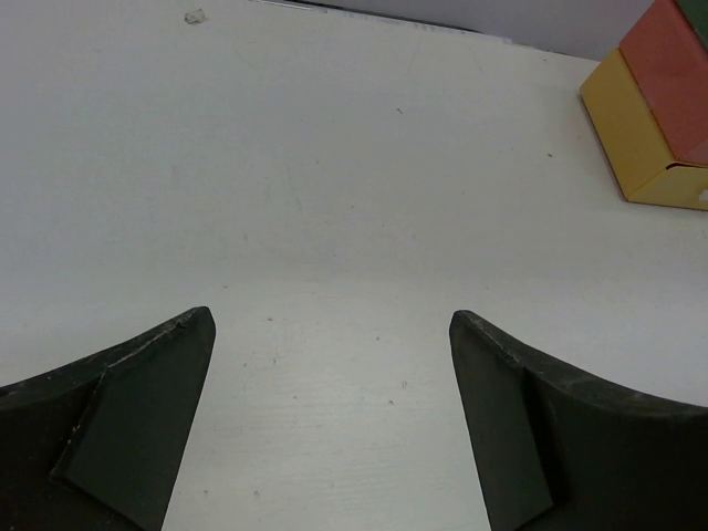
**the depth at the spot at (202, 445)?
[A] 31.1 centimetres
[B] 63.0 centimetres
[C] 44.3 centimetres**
A

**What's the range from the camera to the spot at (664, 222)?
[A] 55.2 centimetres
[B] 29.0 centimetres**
A

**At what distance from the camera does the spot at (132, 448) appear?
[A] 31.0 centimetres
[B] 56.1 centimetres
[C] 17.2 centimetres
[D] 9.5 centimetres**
D

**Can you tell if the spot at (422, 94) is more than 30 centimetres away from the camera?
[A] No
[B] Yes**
B

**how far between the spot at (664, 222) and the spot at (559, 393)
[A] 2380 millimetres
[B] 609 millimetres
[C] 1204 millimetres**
B

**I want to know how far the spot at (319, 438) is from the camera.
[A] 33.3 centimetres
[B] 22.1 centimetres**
A

